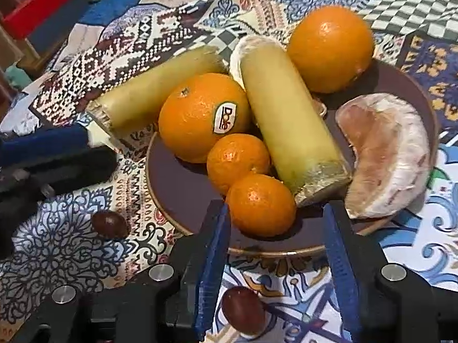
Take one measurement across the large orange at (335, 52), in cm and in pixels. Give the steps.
Physical size ≈ 5.6 cm
Edge pixels: (311, 12), (352, 80)
Size in the image = √((352 - 311)² + (80 - 12)²) = 79 px
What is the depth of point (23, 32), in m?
0.797
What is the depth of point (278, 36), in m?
0.332
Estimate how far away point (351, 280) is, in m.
0.076
